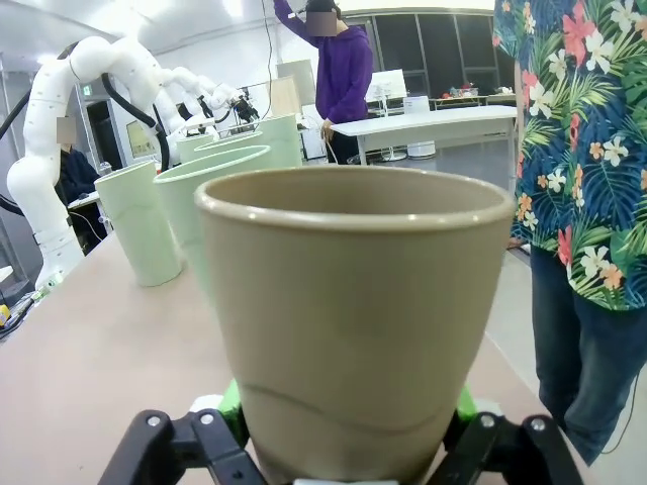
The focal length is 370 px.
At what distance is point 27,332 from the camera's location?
39.0 cm

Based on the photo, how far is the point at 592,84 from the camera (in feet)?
0.95

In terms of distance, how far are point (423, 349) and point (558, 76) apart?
0.47 metres

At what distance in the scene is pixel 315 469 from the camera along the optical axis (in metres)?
0.08

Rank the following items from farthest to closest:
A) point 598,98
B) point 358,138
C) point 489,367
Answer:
point 358,138, point 598,98, point 489,367

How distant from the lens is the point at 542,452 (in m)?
0.07

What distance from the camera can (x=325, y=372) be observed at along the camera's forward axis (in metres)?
0.07

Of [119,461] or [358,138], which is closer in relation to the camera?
[119,461]

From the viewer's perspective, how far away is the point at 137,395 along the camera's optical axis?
0.858 feet

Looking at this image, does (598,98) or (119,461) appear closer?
(119,461)

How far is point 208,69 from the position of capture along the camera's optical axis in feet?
16.96

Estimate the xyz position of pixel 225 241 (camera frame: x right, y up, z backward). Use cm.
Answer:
(-1.8, 0.2, -6.5)

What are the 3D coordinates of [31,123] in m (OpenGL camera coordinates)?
(-0.723, 0.322, -0.640)

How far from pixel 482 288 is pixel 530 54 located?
0.51 meters

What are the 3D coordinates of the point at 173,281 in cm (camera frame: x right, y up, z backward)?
(-20.3, -3.7, -45.5)

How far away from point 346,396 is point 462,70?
6784 mm

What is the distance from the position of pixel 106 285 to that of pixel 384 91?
17.145 feet

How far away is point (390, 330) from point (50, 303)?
62.2 centimetres

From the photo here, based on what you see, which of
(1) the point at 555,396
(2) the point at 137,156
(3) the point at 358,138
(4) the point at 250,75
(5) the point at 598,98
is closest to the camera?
(5) the point at 598,98

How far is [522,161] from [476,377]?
1.249ft

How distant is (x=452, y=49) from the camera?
5321mm

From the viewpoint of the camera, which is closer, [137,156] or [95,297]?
[95,297]

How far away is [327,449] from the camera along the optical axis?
7.9 centimetres
